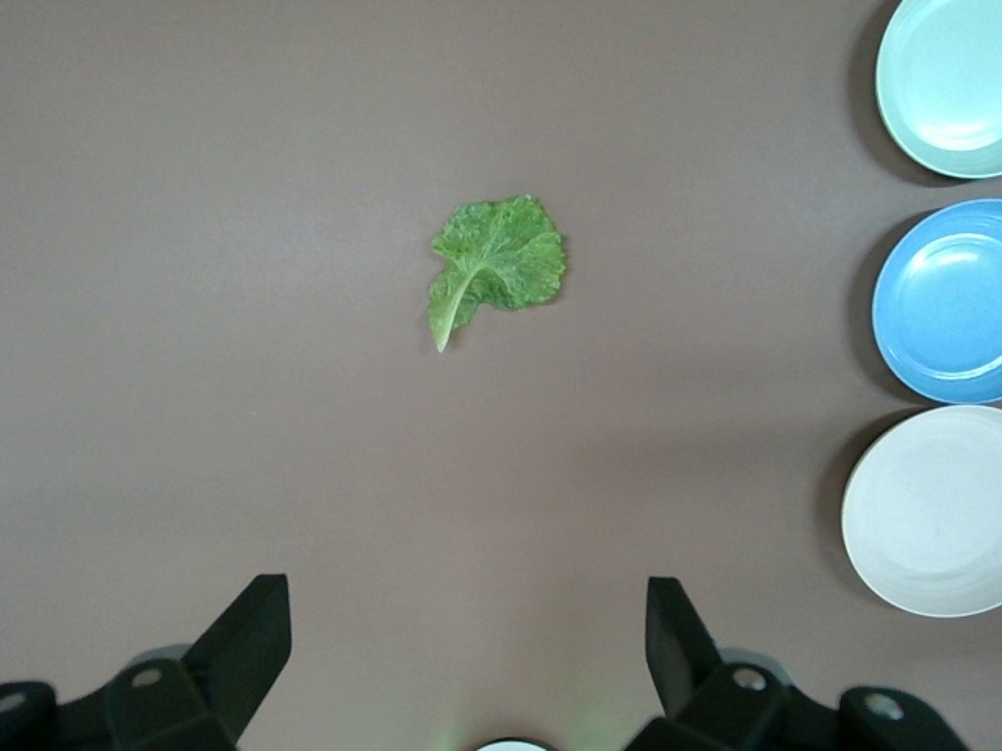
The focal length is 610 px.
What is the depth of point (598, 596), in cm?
66.0
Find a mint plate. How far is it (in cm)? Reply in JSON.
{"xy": [947, 86], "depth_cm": 56.3}
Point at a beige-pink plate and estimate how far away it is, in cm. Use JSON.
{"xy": [927, 510], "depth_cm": 62.2}
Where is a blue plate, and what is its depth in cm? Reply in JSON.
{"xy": [943, 302], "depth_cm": 59.4}
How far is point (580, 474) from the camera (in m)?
0.641
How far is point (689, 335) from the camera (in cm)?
61.7
